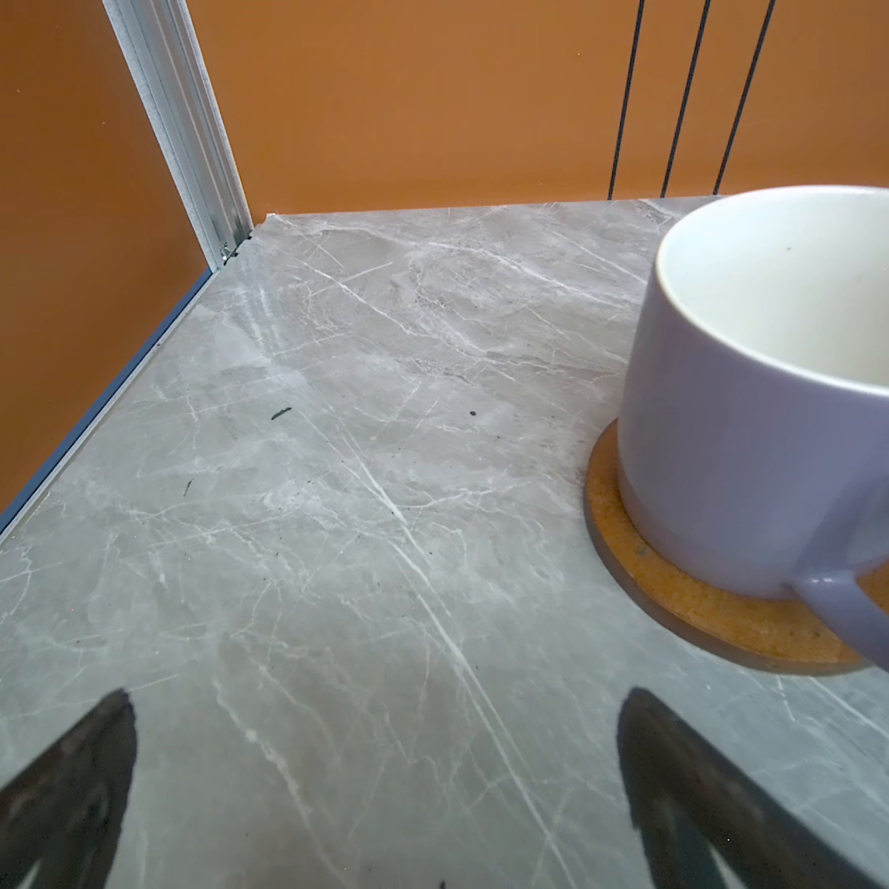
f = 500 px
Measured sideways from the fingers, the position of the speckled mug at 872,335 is 152 millimetres to the right.
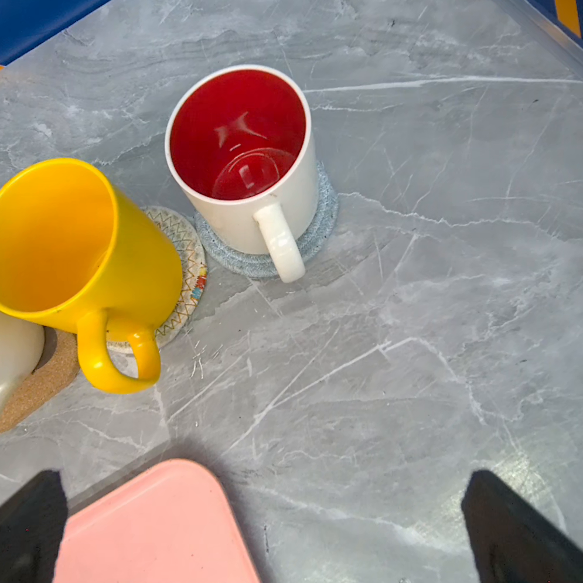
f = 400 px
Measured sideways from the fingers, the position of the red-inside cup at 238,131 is 18 millimetres to the left.
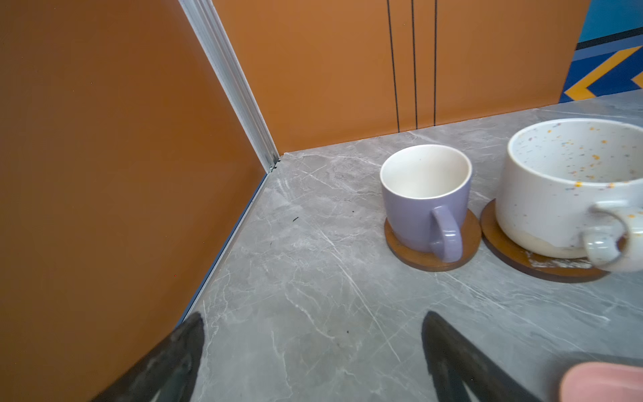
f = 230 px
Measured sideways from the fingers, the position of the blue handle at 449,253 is 121 millimetres to the right.
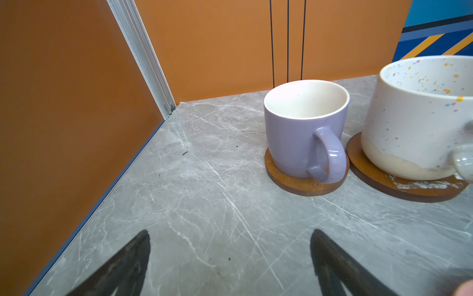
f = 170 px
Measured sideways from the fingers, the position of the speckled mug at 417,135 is 165 millimetres to the right.
